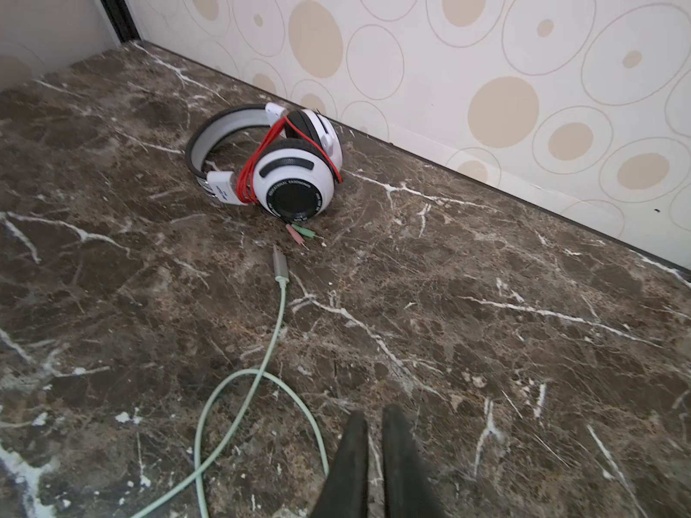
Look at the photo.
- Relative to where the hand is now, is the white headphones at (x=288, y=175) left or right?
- left
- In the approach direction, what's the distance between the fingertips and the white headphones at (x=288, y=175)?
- approx. 27.1 centimetres
